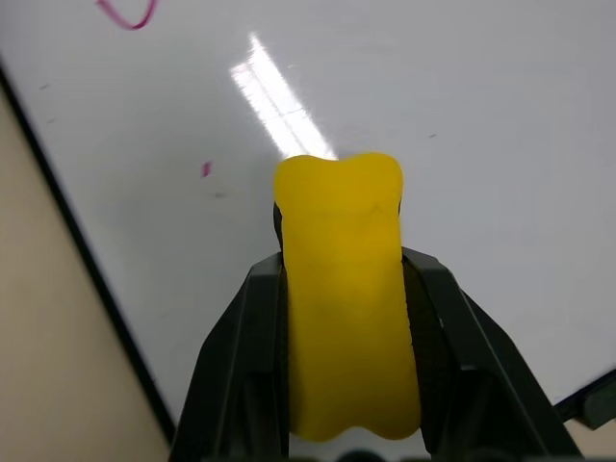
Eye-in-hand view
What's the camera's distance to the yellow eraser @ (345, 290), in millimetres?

The yellow eraser @ (345, 290) sits about 80 mm away.

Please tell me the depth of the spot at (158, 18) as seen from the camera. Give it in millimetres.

I'd estimate 130 mm.

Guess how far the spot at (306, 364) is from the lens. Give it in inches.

Maybe 3.0 in.

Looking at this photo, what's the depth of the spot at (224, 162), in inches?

I'd estimate 4.9 in.

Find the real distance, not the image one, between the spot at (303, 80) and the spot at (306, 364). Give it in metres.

0.096 m or so.

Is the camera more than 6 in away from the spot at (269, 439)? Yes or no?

no

